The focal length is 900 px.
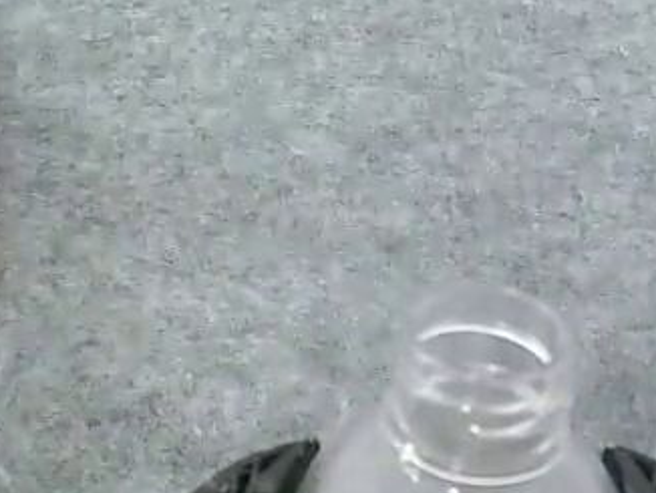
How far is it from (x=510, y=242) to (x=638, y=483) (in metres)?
0.192

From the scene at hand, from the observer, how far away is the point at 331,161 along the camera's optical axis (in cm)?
32.3

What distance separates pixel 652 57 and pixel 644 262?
9.3cm

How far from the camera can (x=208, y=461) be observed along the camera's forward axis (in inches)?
10.55

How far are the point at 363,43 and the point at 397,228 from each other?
83 mm

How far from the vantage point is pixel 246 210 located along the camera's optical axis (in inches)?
12.36

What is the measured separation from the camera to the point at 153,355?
288 mm

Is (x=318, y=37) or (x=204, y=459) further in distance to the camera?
(x=318, y=37)

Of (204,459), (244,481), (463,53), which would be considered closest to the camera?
(244,481)

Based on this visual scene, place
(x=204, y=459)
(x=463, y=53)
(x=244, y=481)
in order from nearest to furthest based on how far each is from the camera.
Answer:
(x=244, y=481), (x=204, y=459), (x=463, y=53)

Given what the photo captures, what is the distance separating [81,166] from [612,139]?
7.31 inches

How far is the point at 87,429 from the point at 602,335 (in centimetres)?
16.0

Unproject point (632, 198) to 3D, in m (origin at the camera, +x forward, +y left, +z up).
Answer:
(0.309, -0.106, 0.017)

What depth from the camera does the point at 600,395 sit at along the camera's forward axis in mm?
271

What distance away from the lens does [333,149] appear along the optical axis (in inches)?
12.81

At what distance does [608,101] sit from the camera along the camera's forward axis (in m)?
0.332

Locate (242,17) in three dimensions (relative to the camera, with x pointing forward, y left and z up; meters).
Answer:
(0.360, 0.031, 0.086)

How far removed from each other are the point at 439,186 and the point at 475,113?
3.5 cm

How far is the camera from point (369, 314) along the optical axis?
0.291 m

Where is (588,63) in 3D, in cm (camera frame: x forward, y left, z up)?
(34.2, -9.9, 7.0)

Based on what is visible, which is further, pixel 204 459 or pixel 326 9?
pixel 326 9

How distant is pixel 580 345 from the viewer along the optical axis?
0.922 feet
